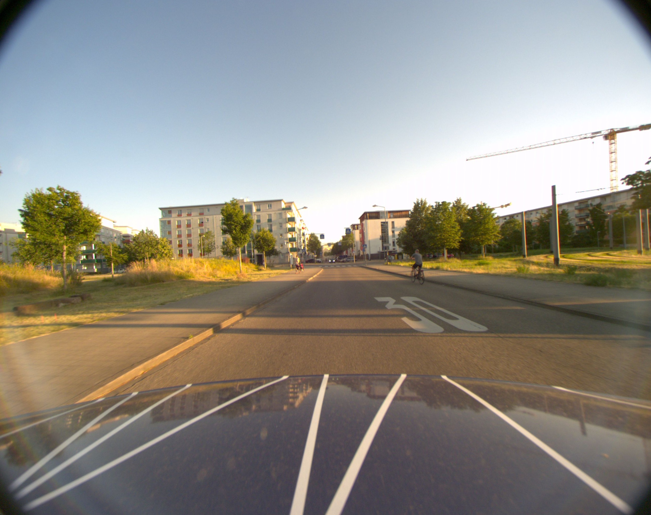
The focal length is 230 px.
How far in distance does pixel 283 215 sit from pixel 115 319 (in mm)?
60188

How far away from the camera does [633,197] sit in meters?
8.80

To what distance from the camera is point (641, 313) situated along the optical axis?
5.19m

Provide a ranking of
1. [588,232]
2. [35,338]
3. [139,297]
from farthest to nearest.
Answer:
[588,232]
[139,297]
[35,338]

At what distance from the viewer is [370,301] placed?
8.11m

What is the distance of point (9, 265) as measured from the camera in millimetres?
15856

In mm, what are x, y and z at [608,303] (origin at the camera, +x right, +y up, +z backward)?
(7552, -1156, -6138)

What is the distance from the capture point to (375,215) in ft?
232

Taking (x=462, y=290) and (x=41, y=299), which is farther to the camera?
(x=41, y=299)

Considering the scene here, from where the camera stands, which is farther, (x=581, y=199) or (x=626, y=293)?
(x=581, y=199)

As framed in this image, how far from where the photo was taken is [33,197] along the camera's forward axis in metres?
11.6

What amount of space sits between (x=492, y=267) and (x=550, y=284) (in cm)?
1222

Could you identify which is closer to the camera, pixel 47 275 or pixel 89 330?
pixel 89 330

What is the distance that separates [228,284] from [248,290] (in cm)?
379

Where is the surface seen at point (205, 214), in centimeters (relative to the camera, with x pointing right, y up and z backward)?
(-3496, 1313, -6601)

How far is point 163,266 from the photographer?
1483 centimetres

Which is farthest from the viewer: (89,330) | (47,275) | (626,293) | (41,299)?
(47,275)

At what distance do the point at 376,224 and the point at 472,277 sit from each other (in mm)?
58767

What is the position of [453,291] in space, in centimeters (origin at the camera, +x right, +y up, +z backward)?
(546, -134, -985)

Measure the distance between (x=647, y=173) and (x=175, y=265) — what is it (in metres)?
24.1

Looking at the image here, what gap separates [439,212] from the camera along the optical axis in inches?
1195

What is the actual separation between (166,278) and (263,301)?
9.34 metres

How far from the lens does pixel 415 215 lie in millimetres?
38927
